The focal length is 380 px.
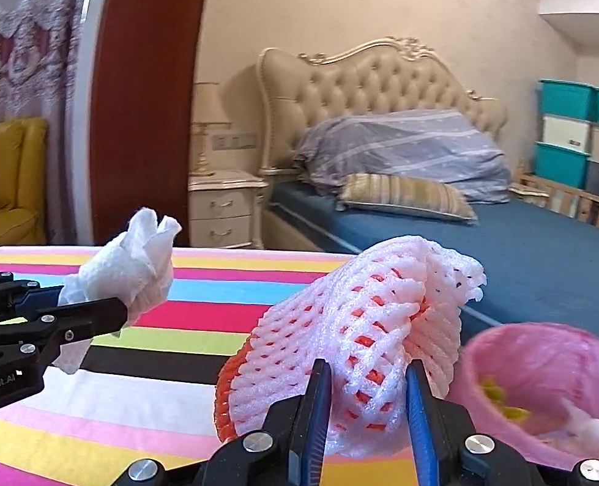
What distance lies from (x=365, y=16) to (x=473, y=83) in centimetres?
105.0

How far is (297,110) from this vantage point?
204.4cm

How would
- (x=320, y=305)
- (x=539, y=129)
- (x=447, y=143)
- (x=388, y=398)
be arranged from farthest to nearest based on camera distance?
(x=539, y=129)
(x=447, y=143)
(x=320, y=305)
(x=388, y=398)

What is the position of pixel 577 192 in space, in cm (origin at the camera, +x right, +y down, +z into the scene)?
(227.0, -49.1, 251.9)

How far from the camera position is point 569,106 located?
248.6 cm

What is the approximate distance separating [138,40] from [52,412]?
82.9 cm

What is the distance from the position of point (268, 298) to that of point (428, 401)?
39.7 cm

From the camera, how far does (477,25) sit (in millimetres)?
2418

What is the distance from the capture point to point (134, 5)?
727mm

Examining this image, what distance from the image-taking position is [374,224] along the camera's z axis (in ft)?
4.333

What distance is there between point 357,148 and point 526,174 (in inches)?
86.38

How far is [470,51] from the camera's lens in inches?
97.05

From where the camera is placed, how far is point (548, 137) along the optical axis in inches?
108.81

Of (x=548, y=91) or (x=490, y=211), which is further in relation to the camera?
(x=548, y=91)

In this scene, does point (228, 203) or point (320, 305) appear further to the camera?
point (228, 203)

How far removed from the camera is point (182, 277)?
1.730 feet

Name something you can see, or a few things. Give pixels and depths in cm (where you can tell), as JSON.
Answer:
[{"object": "pink bin", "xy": [566, 396], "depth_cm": 34.7}, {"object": "foam net", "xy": [358, 341]}]

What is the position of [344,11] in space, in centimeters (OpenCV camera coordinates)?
(21.7, -146.6, 206.0)
